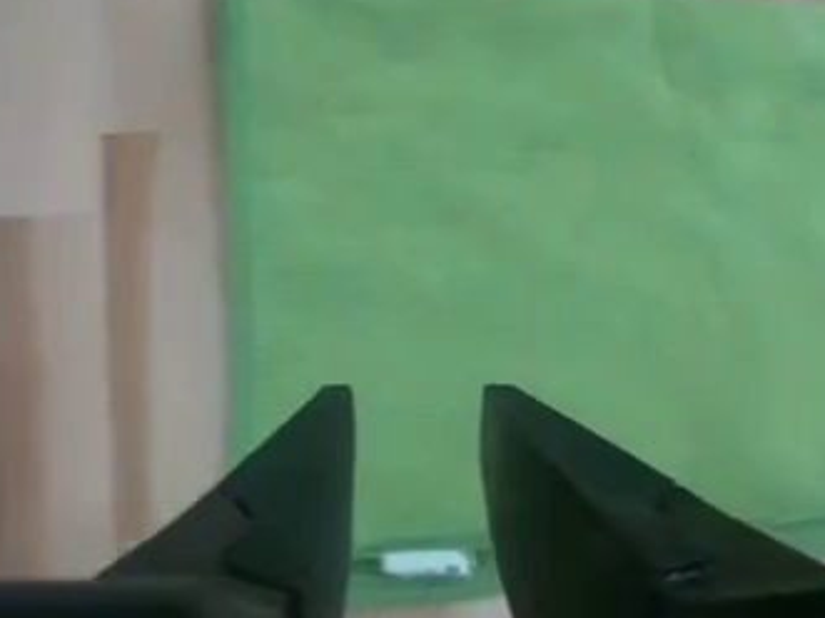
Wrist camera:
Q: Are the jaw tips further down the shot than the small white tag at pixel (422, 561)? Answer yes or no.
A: No.
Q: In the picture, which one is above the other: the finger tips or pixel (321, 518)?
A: In the picture, the finger tips are above pixel (321, 518).
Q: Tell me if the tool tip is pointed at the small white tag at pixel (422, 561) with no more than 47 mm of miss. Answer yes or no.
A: no
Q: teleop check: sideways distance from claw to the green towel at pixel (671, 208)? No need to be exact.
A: I'd say 98 mm to the right.
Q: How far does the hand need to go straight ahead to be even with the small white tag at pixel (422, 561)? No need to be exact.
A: The small white tag at pixel (422, 561) is 71 mm ahead.
